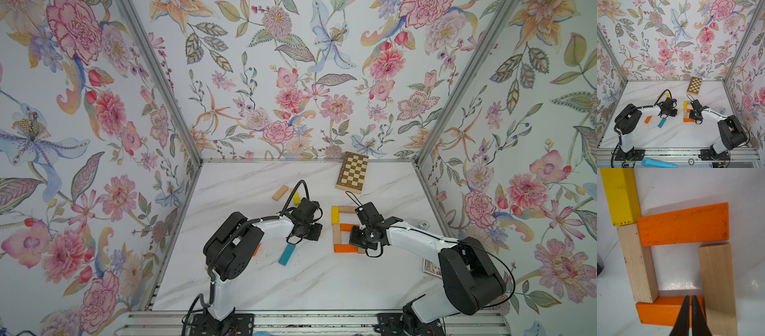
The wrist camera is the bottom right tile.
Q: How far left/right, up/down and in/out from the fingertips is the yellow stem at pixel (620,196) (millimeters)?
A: 73 mm left, 90 mm up and 47 mm forward.
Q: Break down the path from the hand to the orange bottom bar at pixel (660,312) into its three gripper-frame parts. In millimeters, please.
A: 37 mm left, 29 mm down and 8 mm forward.
